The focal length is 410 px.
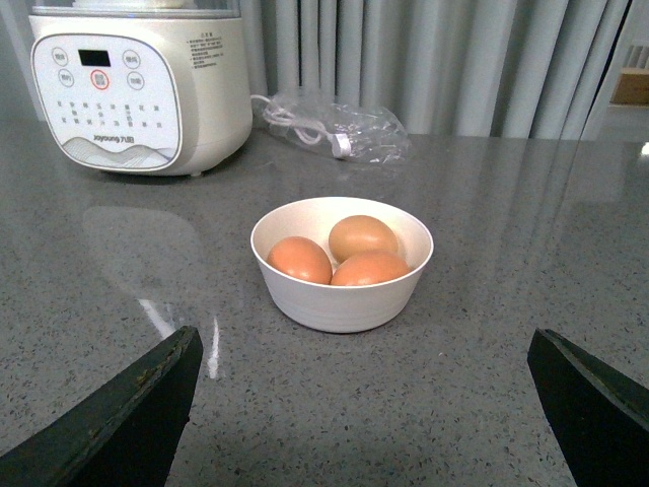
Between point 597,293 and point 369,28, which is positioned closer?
point 597,293

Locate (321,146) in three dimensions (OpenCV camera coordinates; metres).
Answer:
(-0.005, -0.147, 0.580)

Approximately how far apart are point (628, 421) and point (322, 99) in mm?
585

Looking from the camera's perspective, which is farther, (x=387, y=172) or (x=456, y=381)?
(x=387, y=172)

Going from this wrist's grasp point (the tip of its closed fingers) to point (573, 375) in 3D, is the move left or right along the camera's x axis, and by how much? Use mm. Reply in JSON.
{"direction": "right", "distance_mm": 44}

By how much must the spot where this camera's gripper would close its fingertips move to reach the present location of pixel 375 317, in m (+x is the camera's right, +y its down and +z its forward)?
(0.023, 0.019, 0.144)

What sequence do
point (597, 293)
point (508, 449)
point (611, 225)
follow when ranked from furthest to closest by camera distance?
point (611, 225) > point (597, 293) > point (508, 449)

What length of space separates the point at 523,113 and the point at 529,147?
2.69 inches

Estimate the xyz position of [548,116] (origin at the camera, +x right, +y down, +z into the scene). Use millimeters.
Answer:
(368, -219, 663)

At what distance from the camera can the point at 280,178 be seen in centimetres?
49.8

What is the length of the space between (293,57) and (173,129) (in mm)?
297

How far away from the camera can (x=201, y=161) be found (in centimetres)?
46.0

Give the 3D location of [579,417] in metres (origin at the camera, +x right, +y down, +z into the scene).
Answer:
(0.053, 0.035, 0.083)

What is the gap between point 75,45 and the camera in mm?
379

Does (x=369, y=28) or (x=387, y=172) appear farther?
(x=369, y=28)

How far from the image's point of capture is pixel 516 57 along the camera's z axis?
2.072ft

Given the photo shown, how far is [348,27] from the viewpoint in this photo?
59.7 centimetres

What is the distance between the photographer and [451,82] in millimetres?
662

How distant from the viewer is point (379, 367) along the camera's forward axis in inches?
9.13

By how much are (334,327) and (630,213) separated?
376 millimetres

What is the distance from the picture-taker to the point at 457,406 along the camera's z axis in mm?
209

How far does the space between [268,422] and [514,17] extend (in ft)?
2.157

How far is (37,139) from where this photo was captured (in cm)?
63.3

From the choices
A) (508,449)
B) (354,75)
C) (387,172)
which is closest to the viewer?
(508,449)

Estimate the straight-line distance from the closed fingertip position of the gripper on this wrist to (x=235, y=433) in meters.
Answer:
0.126

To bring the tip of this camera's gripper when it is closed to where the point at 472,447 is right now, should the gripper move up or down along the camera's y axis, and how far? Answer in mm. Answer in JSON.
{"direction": "down", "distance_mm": 72}

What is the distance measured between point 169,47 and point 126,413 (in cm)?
40.0
